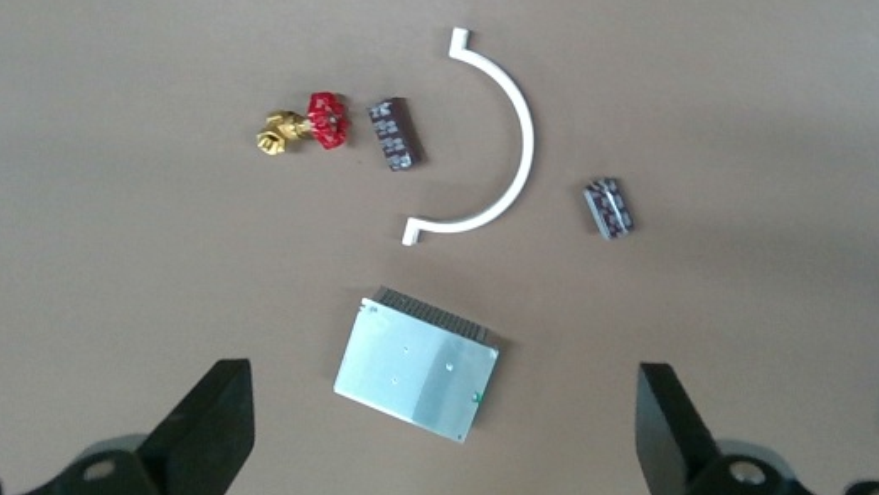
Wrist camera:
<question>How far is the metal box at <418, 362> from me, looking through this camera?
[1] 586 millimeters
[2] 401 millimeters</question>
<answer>1</answer>
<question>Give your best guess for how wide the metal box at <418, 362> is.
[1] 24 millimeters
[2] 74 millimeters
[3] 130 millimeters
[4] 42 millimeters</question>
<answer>3</answer>
